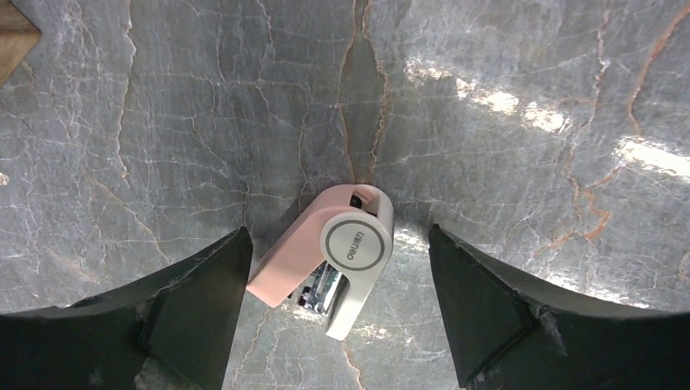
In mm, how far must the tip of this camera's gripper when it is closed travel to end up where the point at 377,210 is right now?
28

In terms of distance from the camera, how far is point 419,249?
157 millimetres

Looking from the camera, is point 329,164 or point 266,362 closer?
point 329,164

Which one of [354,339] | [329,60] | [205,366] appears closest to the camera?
[205,366]

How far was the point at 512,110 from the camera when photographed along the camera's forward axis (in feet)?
0.427

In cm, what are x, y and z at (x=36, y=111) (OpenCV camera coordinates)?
(-12.3, -3.4, 14.0)

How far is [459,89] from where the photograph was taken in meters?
0.128

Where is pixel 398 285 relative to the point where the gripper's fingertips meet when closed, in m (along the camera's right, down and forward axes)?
(0.027, 0.025, 0.016)

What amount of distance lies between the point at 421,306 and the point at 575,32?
128mm

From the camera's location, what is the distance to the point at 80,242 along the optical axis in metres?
0.165

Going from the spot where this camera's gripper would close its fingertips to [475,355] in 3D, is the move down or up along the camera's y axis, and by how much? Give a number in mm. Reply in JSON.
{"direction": "down", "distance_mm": 28}

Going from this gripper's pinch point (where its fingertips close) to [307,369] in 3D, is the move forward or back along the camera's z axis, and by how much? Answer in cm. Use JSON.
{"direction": "forward", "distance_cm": 4.3}

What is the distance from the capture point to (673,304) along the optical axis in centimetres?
16.3

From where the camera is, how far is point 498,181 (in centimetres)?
14.2

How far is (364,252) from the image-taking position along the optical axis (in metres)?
0.127

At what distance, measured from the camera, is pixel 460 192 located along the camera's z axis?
145 millimetres

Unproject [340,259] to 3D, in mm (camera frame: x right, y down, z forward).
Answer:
(-1, 23, 128)

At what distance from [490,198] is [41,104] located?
0.184m

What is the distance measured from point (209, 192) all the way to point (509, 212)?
128mm

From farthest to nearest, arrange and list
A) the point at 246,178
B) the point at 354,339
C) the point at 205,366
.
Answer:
1. the point at 354,339
2. the point at 246,178
3. the point at 205,366

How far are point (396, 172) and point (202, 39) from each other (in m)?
0.088

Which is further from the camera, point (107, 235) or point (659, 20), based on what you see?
point (107, 235)

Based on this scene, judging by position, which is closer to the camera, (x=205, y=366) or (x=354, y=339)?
(x=205, y=366)

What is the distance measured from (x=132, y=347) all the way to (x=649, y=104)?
0.174 metres

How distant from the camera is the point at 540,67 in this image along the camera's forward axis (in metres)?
0.124

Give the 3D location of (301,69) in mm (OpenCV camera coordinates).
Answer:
(-15, -46, 128)

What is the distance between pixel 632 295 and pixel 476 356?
0.384 ft
